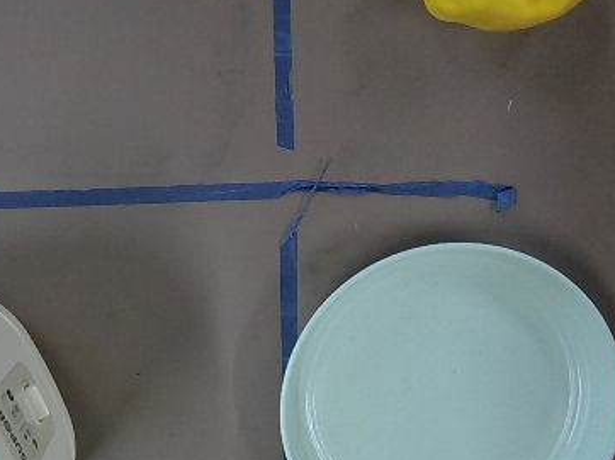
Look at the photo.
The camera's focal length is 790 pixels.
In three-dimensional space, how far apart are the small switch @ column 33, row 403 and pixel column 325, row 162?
My estimate is 207 millimeters.
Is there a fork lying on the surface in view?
No, there is no fork in view.
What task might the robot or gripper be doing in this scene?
It seems to be a tabletop task of moving or arranging items, possibly involving the dish, though the exact goal isn't clear.
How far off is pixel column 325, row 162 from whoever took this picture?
It's about 456 millimeters away.
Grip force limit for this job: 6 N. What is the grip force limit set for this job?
The grip force limit is 6 N.
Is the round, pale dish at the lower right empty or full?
The part of the dish in view is empty.
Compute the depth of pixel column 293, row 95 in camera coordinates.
I'd estimate 449 millimeters.
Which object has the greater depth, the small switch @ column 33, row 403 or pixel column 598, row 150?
That would be pixel column 598, row 150.
